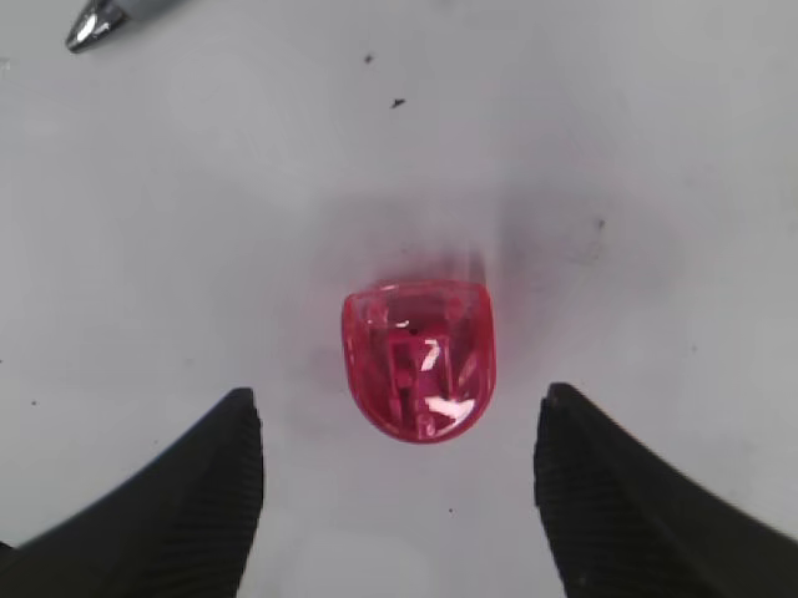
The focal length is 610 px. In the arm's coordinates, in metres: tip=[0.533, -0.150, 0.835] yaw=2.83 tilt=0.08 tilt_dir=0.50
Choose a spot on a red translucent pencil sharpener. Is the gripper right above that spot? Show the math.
Red translucent pencil sharpener: at (419, 351)
Going straight down, the gripper lands at: (399, 332)
Gap right in the image: about 0.005 m
Gap up in the image: about -0.005 m
Image right, in the arm's axes = (cos(yaw), sin(yaw)) = (cos(2.83), sin(2.83)) = (-0.952, 0.307)
Image up, in the arm's axes = (-sin(yaw), cos(yaw)) = (-0.307, -0.952)
Move = gap right * image right + gap up * image up = 0.005 * (-0.952, 0.307) + (-0.005) * (-0.307, -0.952) = (-0.003, 0.006) m
Target = tip + move = (0.533, -0.150) + (-0.003, 0.006) = (0.530, -0.144) m
Length of the move = sqrt((-0.003)^2 + 0.006^2) = 0.007 m
Lined up (within 0.02 m)? 0.007 < 0.02, so yes
